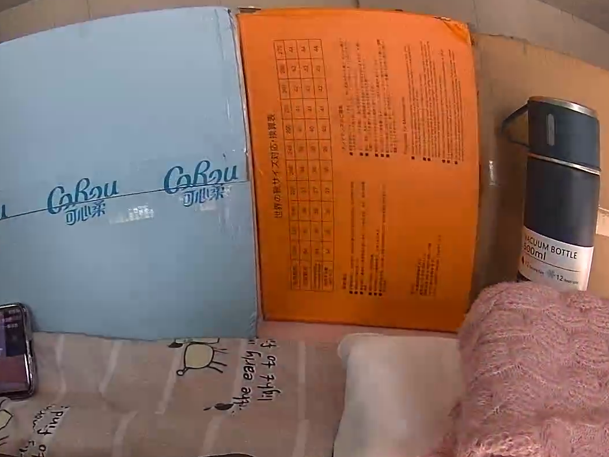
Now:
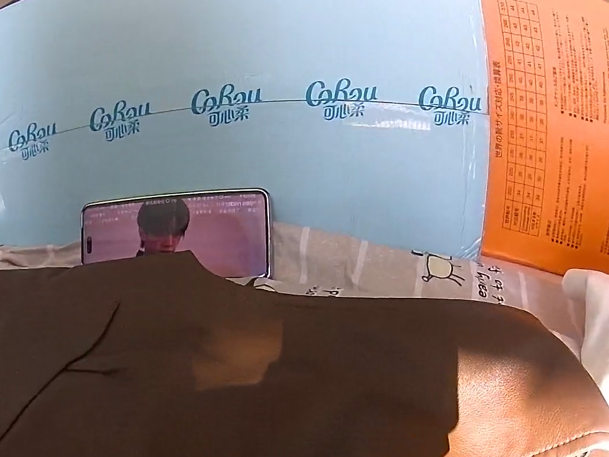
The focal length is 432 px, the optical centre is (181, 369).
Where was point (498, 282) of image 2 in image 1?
[271, 358]
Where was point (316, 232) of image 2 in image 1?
[70, 339]
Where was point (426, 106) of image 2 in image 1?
[172, 189]
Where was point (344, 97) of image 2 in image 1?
[85, 198]
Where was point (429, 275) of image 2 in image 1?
[185, 367]
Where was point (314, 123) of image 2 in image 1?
[58, 230]
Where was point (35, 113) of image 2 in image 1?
out of view
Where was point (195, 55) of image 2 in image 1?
out of view
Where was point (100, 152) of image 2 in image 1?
out of view
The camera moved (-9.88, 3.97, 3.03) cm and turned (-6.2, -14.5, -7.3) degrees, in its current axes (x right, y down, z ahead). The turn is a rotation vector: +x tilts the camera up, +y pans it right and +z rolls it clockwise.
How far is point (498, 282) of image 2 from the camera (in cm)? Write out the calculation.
Match in image 1: (271, 358)
Lens distortion: too large to triangulate
Estimated depth ≈ 26.9 cm
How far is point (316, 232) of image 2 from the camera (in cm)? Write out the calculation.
Match in image 1: (70, 339)
Lens distortion: too large to triangulate
Estimated depth ≈ 31.1 cm
